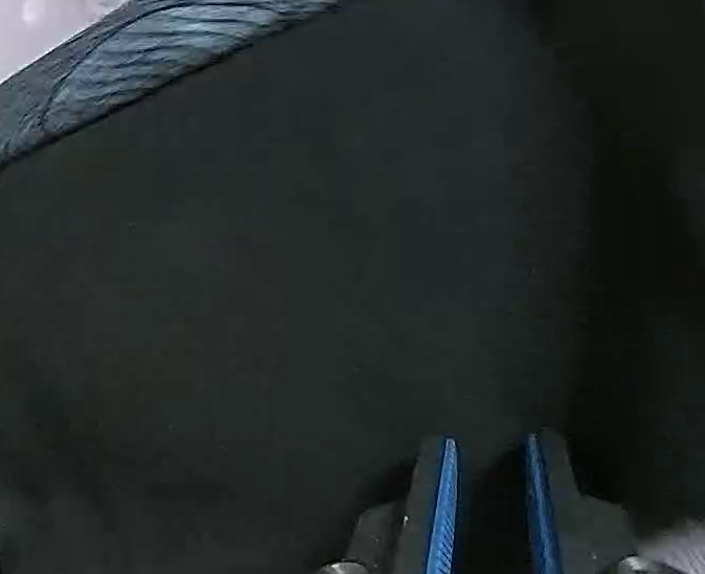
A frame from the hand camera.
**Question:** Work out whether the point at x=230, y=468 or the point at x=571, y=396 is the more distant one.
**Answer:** the point at x=230, y=468

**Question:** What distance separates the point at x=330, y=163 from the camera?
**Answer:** about 148 mm

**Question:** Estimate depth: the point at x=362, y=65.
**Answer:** about 148 mm

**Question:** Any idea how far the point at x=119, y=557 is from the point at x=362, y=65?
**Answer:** about 145 mm

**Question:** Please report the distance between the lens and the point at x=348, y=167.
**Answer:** about 145 mm

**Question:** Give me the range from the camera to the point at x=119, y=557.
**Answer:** about 163 mm

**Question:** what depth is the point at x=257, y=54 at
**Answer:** about 163 mm

